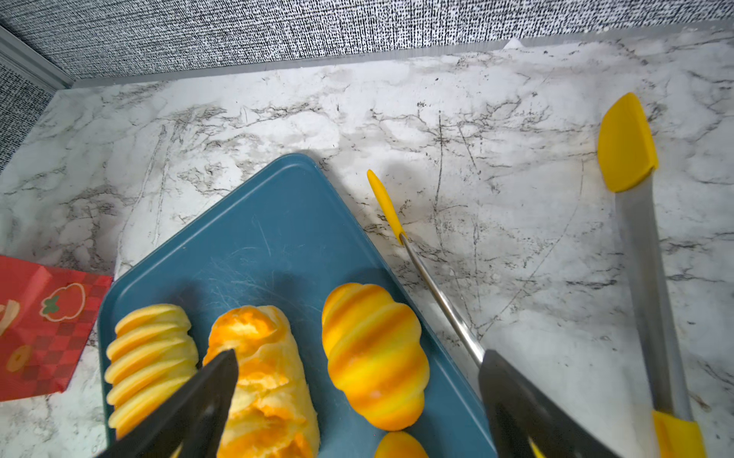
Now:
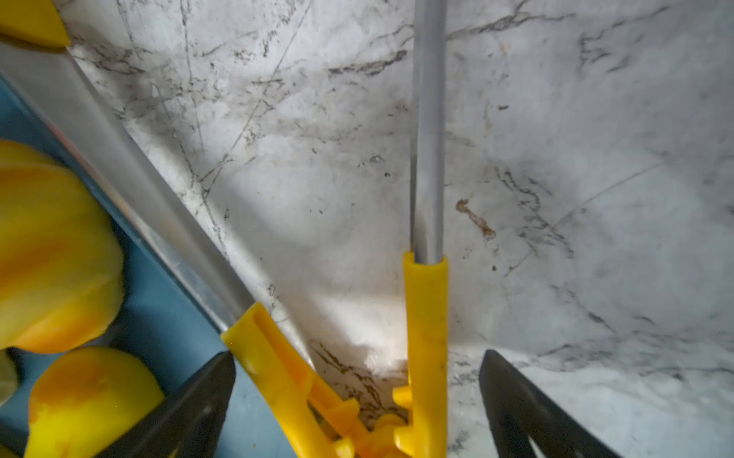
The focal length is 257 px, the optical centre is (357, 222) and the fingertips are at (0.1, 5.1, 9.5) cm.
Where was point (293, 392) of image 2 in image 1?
out of view
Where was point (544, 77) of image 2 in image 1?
[716, 310]
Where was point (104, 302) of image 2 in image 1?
[423, 401]
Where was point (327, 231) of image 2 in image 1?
[572, 380]
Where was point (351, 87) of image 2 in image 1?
[581, 293]
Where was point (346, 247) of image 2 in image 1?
[589, 396]
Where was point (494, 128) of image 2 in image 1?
[688, 334]
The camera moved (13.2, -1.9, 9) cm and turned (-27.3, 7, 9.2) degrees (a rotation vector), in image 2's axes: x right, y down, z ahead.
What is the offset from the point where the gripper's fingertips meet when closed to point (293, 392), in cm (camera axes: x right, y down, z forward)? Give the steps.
Same point in image 1: out of view, so can't triangulate
Estimated depth ≈ 9.3 cm
Right of the camera ≈ -2.3 cm
Down from the camera ≈ 5.7 cm
From the fingertips = (right, down, depth) − fingertips = (-2.3, 5.7, 9.3) − (0.1, 5.1, 9.5) = (-2.4, 0.6, -0.2) cm
Between the fingers? maybe
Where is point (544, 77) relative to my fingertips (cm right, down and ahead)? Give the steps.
Same point in image 1: (716, 310)
Lens distortion: small
With the camera's turn undone = (716, 310) rotated by (27.3, -7, -9.2) degrees = (638, 133)
Disparity in x = 638 − 544 = 94 px
Pixels from centre = 638 − 357 = 281 px
Depth = (focal length × move right − pixels from centre × move ahead) ÷ disparity = (257 × 13.2 − 281 × 9) ÷ 94 = (3392.4 − 2529) ÷ 94 = 863.4 ÷ 94 = 9.2 cm
Right of the camera ≈ 6.7 cm
Down from the camera ≈ -4.8 cm
From the fingertips = (right, down, depth) − fingertips = (6.7, -4.8, 9.2) − (0.1, 5.1, 9.5) = (6.6, -9.9, -0.3) cm
Between the fingers? no
